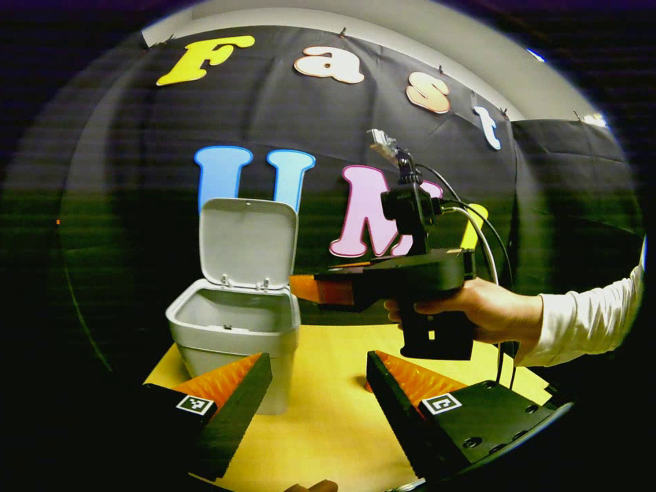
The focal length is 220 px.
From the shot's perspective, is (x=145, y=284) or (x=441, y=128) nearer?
(x=145, y=284)

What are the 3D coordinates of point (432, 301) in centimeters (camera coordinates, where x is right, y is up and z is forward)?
(9.3, -5.5, 17.3)

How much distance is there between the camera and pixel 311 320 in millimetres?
748

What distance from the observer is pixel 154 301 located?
0.528 m

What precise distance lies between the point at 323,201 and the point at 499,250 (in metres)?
0.855

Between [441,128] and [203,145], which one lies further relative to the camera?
[441,128]

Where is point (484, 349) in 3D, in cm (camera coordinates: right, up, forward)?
(63.2, -46.0, 60.8)

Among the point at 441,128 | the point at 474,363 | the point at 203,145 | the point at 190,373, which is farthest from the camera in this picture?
the point at 441,128

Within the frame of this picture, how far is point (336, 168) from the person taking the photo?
1.876ft

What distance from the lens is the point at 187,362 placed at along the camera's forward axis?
0.269m

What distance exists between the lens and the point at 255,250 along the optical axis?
0.404 metres

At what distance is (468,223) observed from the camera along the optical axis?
71.7 cm

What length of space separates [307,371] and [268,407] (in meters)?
0.205

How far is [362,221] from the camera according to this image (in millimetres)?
628

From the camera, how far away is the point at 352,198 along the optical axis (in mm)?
600

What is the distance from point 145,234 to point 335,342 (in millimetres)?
711

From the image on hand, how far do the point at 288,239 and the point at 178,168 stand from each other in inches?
15.45

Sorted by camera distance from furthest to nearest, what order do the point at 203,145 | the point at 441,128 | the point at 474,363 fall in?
the point at 441,128 → the point at 474,363 → the point at 203,145

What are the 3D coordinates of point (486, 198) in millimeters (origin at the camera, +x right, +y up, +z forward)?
(657, 226, 709)

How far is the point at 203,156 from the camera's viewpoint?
18.00 inches

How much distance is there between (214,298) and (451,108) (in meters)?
1.073

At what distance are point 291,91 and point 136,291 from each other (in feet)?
2.782
